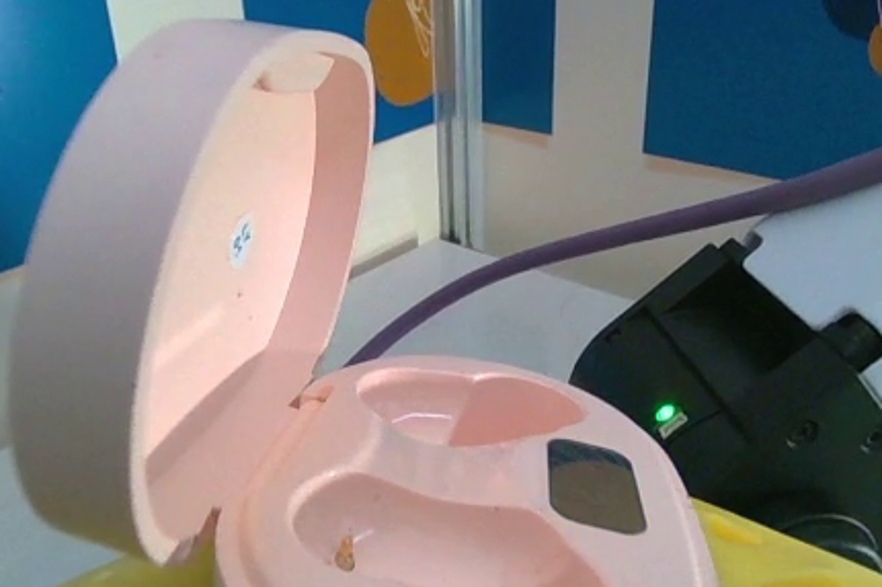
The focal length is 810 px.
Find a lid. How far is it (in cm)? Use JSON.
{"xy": [146, 228], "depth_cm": 4.9}
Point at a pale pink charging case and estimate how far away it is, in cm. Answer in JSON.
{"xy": [462, 551], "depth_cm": 6.5}
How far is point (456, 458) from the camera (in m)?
0.072
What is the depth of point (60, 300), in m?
0.049
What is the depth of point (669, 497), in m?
0.071
